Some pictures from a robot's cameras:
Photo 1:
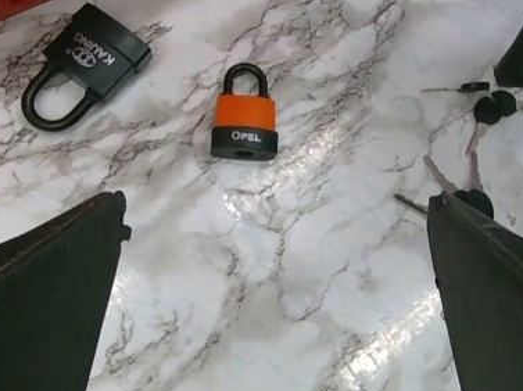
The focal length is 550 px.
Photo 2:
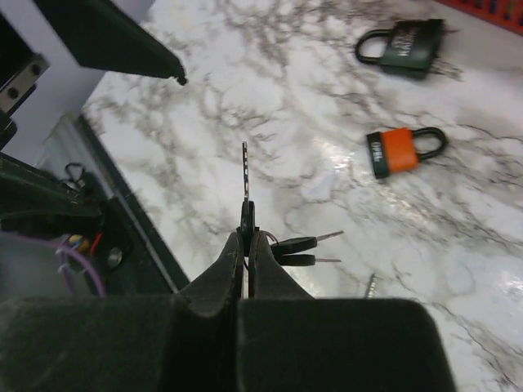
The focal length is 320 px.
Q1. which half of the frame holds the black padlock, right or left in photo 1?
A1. left

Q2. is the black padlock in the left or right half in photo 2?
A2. right

